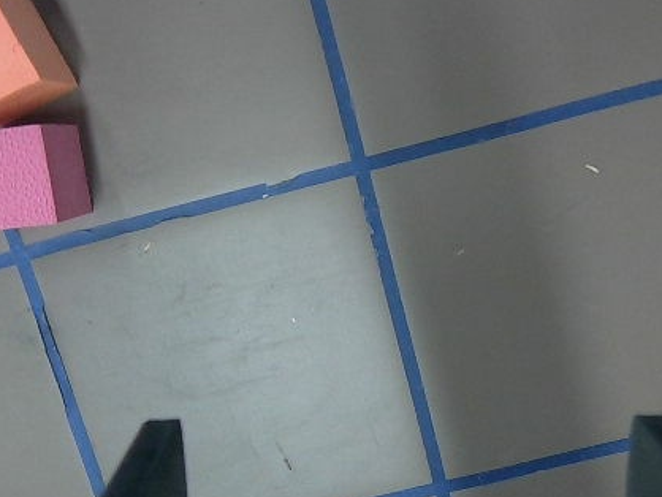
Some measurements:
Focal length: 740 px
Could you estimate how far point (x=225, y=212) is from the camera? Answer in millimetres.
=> 501
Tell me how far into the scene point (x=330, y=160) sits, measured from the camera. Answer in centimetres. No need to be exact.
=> 49
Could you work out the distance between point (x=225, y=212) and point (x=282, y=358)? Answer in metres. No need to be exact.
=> 0.11
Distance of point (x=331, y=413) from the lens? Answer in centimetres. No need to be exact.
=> 52
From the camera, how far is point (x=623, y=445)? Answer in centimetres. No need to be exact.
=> 52
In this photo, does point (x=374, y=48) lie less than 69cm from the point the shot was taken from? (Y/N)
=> Y.
